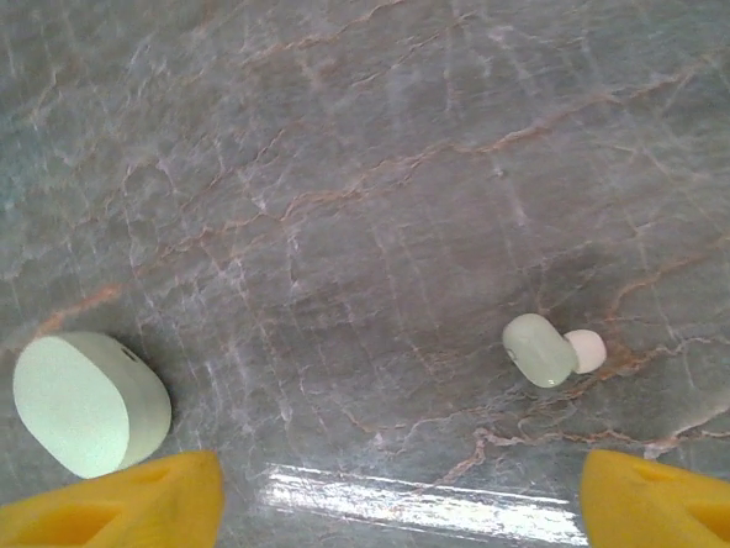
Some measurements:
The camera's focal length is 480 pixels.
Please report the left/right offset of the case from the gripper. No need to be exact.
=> Around 11cm left.
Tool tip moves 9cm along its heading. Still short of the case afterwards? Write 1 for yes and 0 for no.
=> 0
